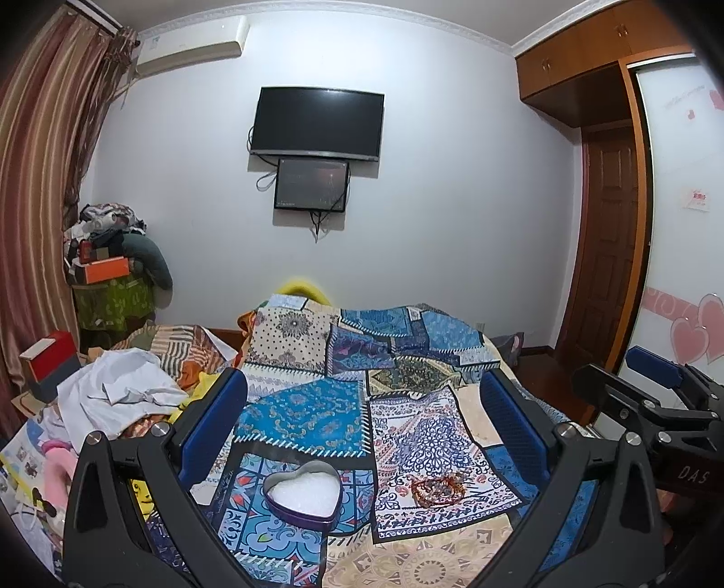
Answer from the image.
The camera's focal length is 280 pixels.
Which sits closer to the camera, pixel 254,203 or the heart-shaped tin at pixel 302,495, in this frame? The heart-shaped tin at pixel 302,495.
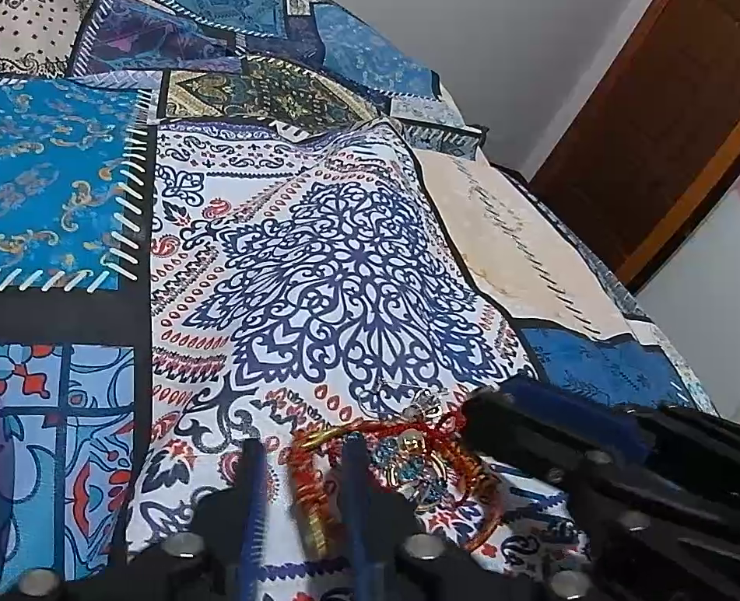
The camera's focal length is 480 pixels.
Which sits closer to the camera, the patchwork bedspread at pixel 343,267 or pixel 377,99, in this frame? The patchwork bedspread at pixel 343,267.
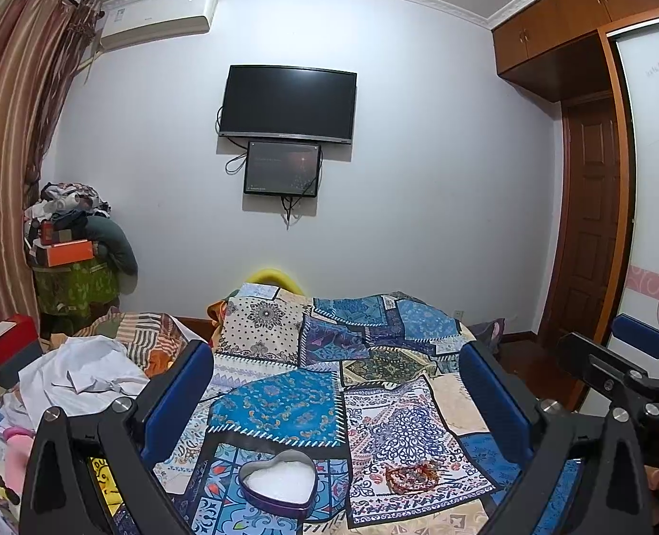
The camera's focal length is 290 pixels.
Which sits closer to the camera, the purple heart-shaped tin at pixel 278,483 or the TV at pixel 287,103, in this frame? The purple heart-shaped tin.
